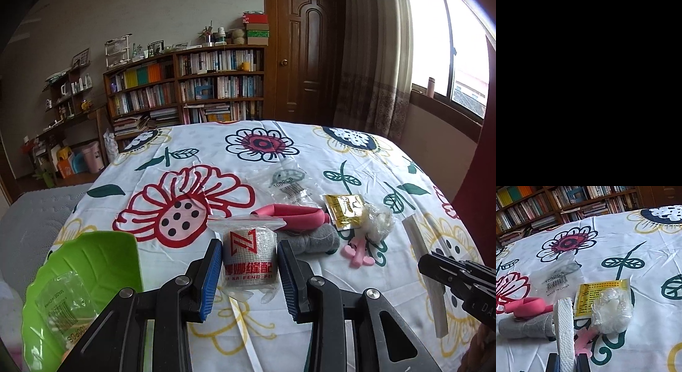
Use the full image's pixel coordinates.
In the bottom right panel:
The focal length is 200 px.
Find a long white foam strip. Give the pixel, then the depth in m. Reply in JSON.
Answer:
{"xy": [565, 332], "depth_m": 0.120}

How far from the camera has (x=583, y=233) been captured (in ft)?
1.485

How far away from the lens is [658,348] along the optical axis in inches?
6.54

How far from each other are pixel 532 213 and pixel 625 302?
1980mm

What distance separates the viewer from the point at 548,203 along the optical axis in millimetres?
1841

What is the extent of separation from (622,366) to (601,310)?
60mm

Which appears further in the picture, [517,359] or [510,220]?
[510,220]

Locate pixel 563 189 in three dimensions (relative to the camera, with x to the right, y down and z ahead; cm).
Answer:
(-22.0, -86.9, 173.2)

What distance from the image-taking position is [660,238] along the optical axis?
0.327 meters

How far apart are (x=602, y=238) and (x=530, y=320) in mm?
239

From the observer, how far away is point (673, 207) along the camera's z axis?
0.413m

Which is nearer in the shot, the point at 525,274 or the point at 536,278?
the point at 536,278

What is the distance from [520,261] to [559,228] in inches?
5.75

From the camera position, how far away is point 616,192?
65.46 inches

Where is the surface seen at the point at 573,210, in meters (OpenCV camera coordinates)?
(-0.137, -0.663, 1.787)

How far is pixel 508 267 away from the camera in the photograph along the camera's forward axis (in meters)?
0.451

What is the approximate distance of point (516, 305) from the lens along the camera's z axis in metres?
0.263

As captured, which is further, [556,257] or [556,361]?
[556,257]
